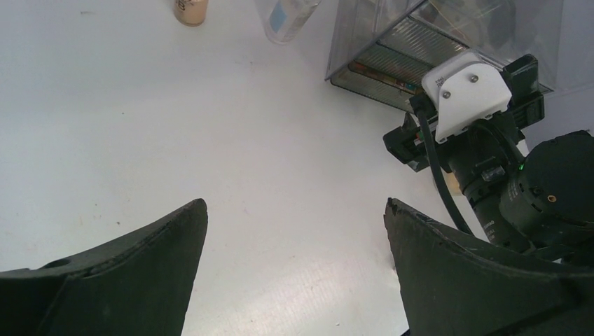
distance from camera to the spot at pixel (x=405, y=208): 123 millimetres
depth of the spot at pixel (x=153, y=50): 343 millimetres
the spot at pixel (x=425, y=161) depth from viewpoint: 336 millimetres
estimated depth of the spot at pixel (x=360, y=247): 423 millimetres
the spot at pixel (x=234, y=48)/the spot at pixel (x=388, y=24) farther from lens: The spot at pixel (x=234, y=48)
